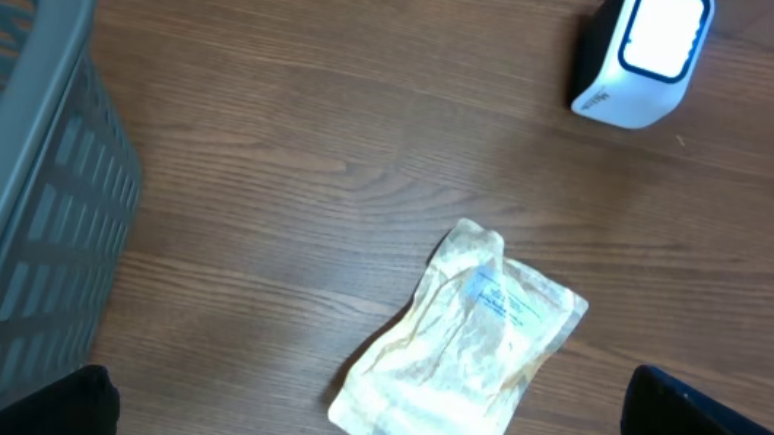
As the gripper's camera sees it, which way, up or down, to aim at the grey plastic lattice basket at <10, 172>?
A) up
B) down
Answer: A
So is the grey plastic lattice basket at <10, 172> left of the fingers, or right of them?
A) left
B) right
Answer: A
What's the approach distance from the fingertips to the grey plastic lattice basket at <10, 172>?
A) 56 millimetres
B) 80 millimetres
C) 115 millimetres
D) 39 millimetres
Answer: B
